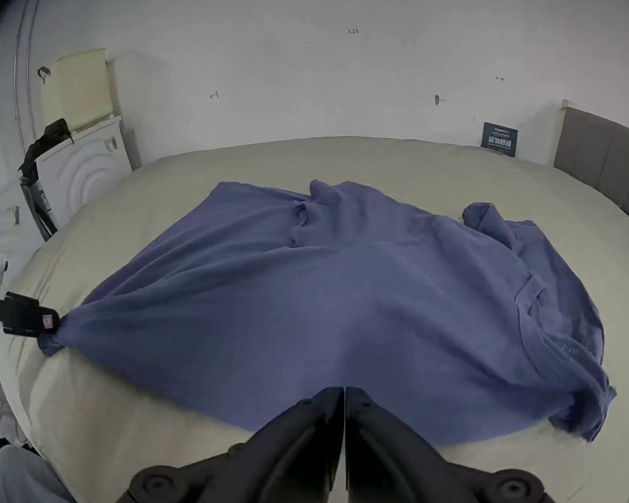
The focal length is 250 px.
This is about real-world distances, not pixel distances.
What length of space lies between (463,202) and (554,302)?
9.13 inches

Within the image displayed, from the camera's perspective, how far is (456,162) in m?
0.580

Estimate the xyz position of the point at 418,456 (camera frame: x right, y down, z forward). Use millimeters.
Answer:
(27, 56, 47)

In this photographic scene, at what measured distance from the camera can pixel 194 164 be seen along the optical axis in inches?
31.50

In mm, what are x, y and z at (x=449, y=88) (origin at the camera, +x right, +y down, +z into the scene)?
(505, -676, 747)

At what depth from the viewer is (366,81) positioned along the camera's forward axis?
819 mm

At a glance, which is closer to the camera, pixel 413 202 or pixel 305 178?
pixel 413 202

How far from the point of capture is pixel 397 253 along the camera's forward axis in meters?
0.260

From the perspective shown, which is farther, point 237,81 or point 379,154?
point 237,81

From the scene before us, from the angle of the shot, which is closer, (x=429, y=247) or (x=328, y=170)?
(x=429, y=247)

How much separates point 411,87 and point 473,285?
0.920 meters

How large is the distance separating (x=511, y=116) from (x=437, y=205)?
87.8cm

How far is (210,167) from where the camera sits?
2.343 ft

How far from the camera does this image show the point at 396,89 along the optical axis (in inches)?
31.91

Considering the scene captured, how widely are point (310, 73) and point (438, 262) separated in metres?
0.958

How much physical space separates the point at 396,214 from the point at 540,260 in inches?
8.54

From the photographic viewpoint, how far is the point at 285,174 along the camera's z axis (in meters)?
0.529

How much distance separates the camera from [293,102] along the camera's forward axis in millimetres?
925

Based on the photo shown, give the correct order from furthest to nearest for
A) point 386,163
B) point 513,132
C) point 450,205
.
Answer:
point 513,132, point 386,163, point 450,205

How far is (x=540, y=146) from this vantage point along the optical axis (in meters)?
0.724

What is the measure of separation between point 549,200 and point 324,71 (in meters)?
0.898

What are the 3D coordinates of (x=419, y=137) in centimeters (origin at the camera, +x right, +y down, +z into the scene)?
(41.8, -48.9, 89.7)

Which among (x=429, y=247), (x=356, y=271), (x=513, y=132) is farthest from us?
(x=513, y=132)
